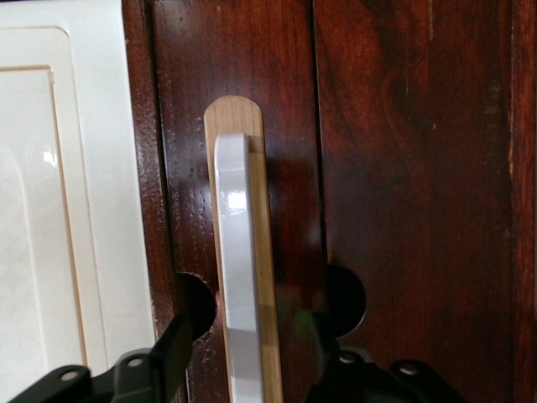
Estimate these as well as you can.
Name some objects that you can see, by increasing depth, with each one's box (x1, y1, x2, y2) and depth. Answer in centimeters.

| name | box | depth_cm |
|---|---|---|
| white door handle | [214, 133, 264, 403] | 14.1 |
| dark brown wooden cabinet | [123, 0, 536, 403] | 16.0 |
| white panel door | [0, 0, 154, 401] | 17.5 |

